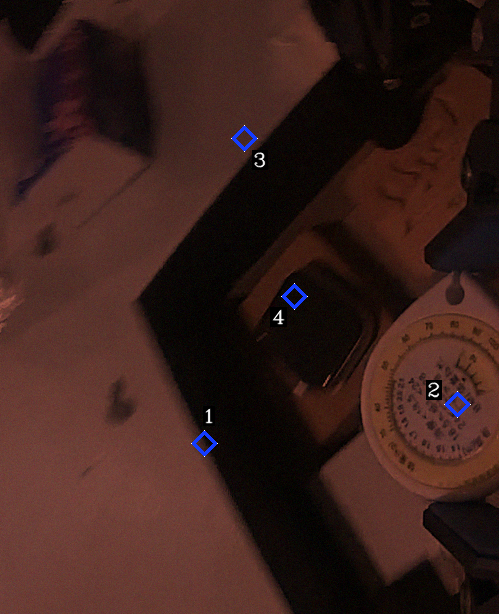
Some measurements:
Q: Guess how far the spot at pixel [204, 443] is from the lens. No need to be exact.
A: 9 inches
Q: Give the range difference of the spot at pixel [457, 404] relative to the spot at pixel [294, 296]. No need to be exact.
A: -4 inches
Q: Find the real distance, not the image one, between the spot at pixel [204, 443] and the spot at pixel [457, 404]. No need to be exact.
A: 4 inches
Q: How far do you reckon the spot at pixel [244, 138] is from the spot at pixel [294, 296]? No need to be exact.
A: 5 inches
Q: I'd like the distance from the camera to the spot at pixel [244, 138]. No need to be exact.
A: 13 inches
